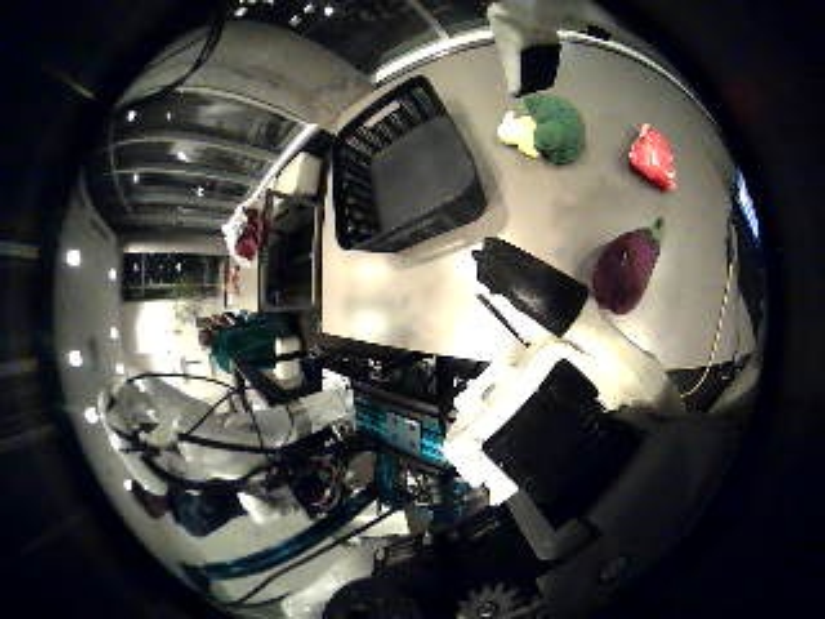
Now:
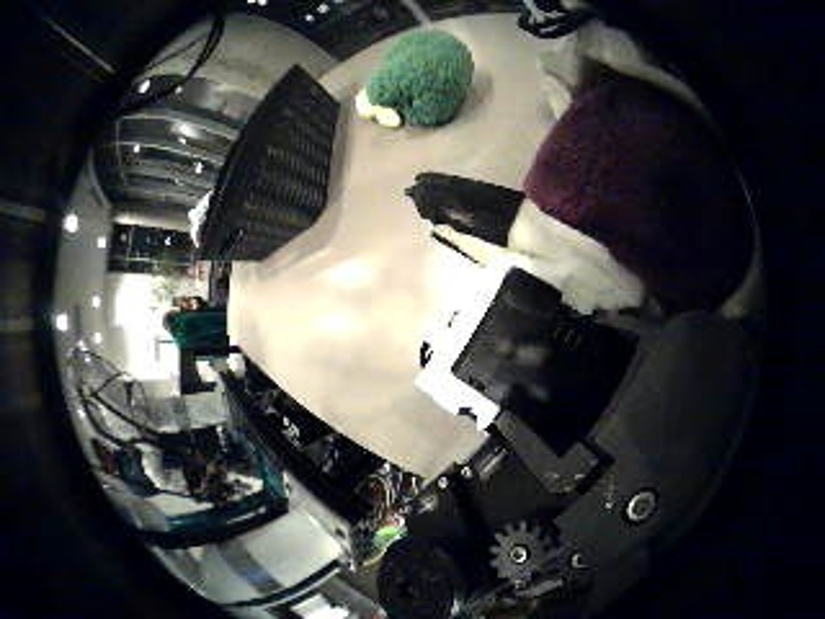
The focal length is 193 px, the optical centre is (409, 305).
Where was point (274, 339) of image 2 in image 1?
[436, 313]
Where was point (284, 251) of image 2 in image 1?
[440, 239]
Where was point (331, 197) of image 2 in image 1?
[491, 199]
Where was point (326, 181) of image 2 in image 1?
[481, 186]
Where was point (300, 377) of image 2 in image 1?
[480, 335]
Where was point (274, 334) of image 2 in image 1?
[436, 308]
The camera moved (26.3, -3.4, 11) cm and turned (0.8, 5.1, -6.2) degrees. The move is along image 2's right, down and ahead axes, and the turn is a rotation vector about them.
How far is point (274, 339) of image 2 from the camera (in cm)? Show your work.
In image 1: (436, 313)
Lens distortion: too large to triangulate
Depth by eye ≈ 30.3 cm
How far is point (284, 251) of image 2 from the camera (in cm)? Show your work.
In image 1: (440, 239)
Lens distortion: too large to triangulate
Depth by eye ≈ 29.7 cm
